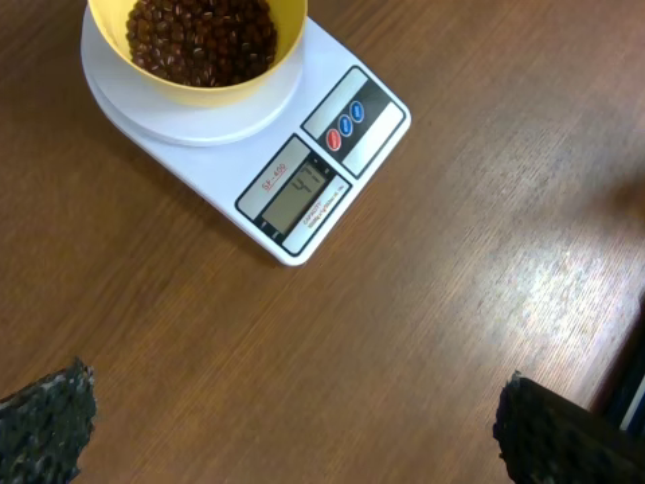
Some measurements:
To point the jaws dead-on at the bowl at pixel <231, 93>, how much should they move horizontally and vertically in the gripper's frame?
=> Left: 1.6 inches, up: 1.5 inches
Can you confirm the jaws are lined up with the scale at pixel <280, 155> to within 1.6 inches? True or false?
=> True
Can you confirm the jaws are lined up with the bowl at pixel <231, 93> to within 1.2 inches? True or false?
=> False
